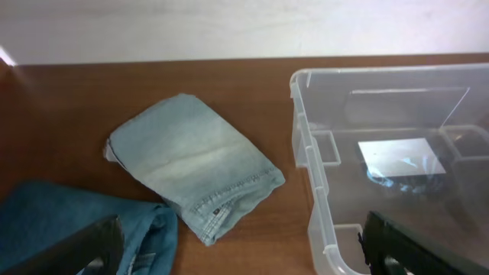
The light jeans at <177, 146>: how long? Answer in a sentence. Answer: Lengthwise, the light jeans at <177, 146> comes in at around 244 millimetres.
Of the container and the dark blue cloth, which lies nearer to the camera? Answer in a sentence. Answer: Looking at the container and the dark blue cloth, what sits nearer the lens is the dark blue cloth.
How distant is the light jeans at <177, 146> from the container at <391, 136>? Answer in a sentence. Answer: In the real scene, the container at <391, 136> and the light jeans at <177, 146> are separated by 381 millimetres, point to point.
